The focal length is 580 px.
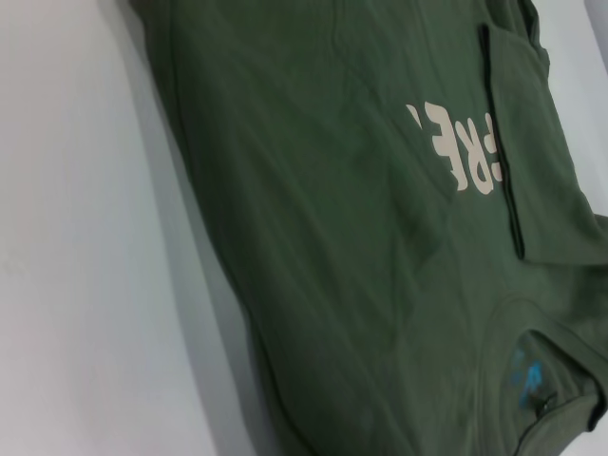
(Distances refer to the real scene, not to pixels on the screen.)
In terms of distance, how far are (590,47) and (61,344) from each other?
2.632 feet

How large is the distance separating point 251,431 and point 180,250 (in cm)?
6.4

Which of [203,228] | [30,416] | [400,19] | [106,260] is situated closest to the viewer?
[30,416]

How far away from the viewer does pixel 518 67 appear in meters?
0.461

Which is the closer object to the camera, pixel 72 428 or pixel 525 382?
pixel 72 428

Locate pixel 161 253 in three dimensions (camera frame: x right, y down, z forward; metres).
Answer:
(-0.043, 0.007, 0.182)

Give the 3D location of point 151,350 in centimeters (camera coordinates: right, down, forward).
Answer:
(-4.3, 3.5, 17.1)

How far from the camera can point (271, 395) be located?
0.201 meters

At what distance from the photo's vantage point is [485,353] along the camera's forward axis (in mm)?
320

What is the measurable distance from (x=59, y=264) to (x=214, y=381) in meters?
0.061

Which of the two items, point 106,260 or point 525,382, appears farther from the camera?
point 525,382

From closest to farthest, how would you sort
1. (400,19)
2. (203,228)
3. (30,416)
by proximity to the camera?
(30,416) → (203,228) → (400,19)

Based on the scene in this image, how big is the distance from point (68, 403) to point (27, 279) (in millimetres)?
33

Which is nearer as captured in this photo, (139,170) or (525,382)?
(139,170)

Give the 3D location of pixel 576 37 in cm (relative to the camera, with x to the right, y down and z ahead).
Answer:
(33.9, -23.8, 71.2)

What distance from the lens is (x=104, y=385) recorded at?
0.158m

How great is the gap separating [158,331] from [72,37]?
0.306ft

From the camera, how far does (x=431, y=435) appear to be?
10.10 inches

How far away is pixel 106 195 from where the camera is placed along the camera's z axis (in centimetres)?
17.3

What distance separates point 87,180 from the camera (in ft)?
0.557

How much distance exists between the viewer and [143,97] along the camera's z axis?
0.193 metres

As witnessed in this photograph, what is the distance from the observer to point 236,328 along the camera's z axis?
19.7 centimetres

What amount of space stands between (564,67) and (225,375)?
0.586 m
